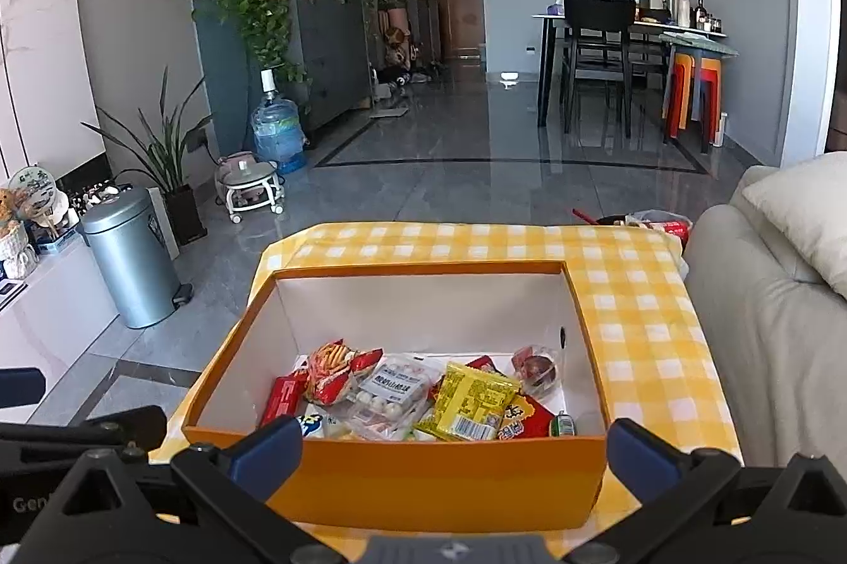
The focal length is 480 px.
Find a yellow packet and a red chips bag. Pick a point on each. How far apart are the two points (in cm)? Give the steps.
Yellow packet: pixel (473, 400), depth: about 39.9 cm
Red chips bag: pixel (333, 366), depth: about 43.4 cm
Difference across the image: about 13.2 cm
Depth difference = 43.4 - 39.9 = 3.5 cm
Total distance = sqrt(difference across the image^2 + depth difference^2) = sqrt(13.2^2 + 3.5^2) = 13.7 cm
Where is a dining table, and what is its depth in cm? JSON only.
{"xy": [682, 27], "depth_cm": 236.2}
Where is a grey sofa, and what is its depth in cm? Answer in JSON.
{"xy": [843, 388], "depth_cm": 43.8}
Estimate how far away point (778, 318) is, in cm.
58.4
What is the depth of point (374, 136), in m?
2.844
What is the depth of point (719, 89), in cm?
221.8
